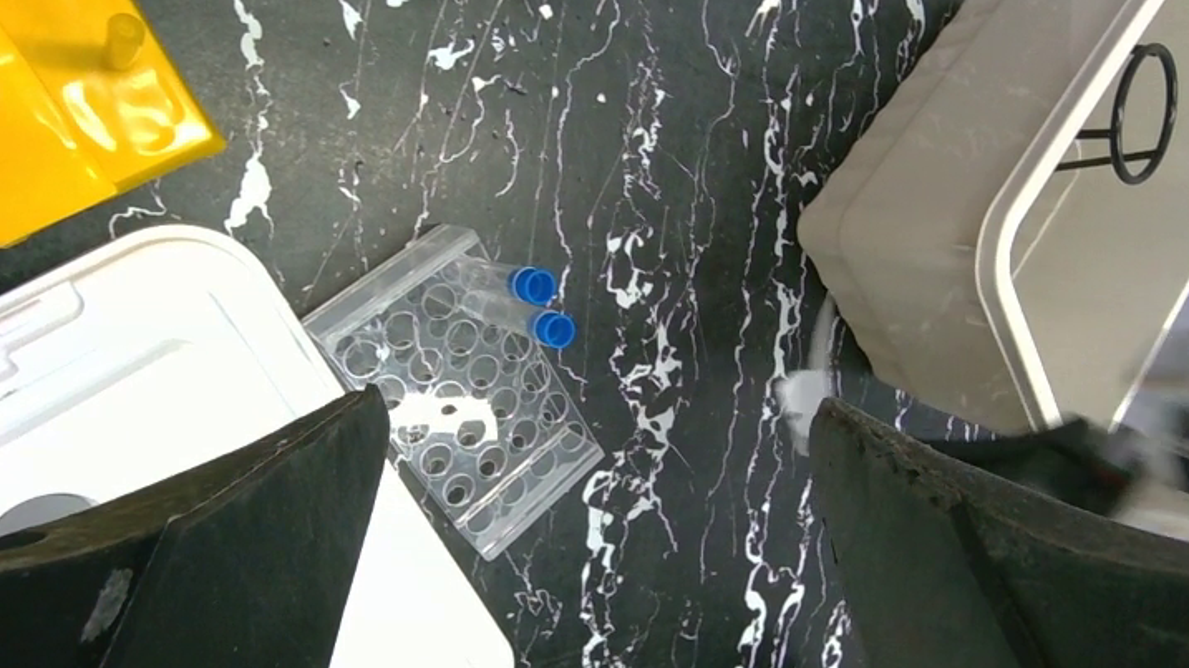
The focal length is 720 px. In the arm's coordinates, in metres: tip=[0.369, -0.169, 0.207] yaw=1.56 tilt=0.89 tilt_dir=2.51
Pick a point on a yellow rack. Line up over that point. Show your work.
Yellow rack: at (30, 80)
Where the gripper would land: (337, 288)
Gap right in the image ~ -0.091 m
Gap up in the image ~ 0.068 m
Image right, in the arm's axes = (cos(yaw), sin(yaw)) = (cos(1.56), sin(1.56)) = (0.011, 1.000)
Image up, in the arm's axes = (-sin(yaw), cos(yaw)) = (-1.000, 0.011)
Move = gap right * image right + gap up * image up = -0.091 * (0.011, 1.000) + 0.068 * (-1.000, 0.011) = (-0.069, -0.090) m
Goal = tip + move = (0.369, -0.169) + (-0.069, -0.090) = (0.300, -0.259) m
Distance to move = sqrt((-0.069)**2 + (-0.090)**2) = 0.113 m
Already lined up (within 0.02 m)? 0.113 >= 0.02, so no
